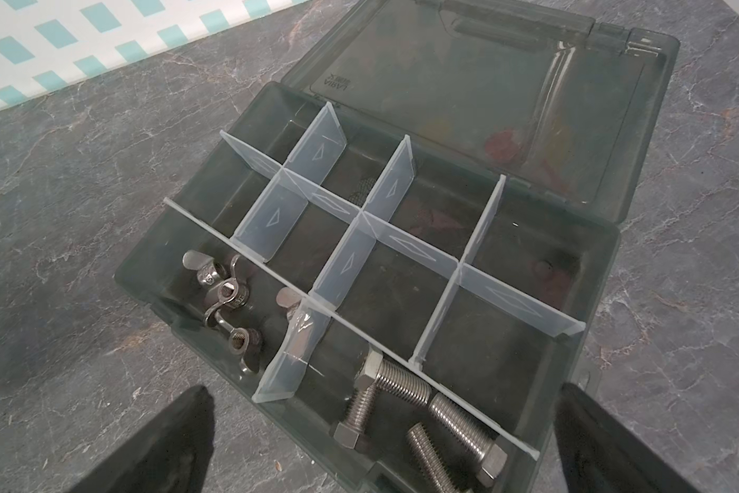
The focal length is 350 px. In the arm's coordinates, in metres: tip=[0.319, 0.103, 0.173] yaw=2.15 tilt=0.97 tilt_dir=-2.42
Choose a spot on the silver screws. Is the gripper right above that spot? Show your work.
Silver screws: pixel (461, 426)
Where the gripper would land: (426, 411)
Error right in the picture ≈ 0.020 m
Error up in the picture ≈ -0.007 m
Picture right, in the arm's axes = (cos(yaw), sin(yaw)) = (cos(2.15), sin(2.15)) = (-0.547, 0.837)
Picture up, in the arm's axes = (-sin(yaw), cos(yaw)) = (-0.837, -0.547)
Move = error right × picture right + error up × picture up = 0.020 × (-0.547, 0.837) + (-0.007) × (-0.837, -0.547) = (-0.005, 0.021) m
New position = tip + move = (0.319, 0.103) + (-0.005, 0.021) = (0.314, 0.124) m
Distance to move = √((-0.005)² + 0.021²) = 0.022 m
Lined up (within 0.02 m)? 0.022 ≥ 0.02, so no
